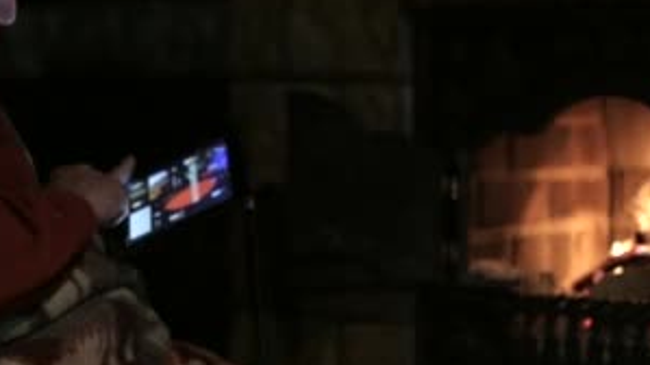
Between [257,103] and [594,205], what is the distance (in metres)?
0.70

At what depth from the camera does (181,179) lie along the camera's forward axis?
6.18 feet

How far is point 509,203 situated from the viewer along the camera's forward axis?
9.32 feet

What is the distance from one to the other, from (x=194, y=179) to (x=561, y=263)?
1157 millimetres

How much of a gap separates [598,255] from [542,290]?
15 cm

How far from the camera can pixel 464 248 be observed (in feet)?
9.07

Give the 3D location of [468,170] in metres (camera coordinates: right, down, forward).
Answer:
(0.28, -0.02, 2.77)

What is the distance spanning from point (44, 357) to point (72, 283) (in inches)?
3.6

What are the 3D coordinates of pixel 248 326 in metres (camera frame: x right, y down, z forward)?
(-0.15, 0.29, 2.85)

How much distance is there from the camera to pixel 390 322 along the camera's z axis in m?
2.76

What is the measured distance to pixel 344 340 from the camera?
281 cm

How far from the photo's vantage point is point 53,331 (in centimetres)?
113

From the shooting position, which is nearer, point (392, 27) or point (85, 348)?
point (85, 348)

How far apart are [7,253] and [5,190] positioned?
8 centimetres

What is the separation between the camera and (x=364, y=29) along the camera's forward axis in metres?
2.72

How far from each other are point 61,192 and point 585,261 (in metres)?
1.83

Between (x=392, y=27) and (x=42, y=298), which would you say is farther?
(x=392, y=27)

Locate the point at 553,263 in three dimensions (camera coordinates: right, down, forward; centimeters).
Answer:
(46, 16, 285)

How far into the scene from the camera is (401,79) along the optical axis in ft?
8.88

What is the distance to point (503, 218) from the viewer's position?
2830 mm
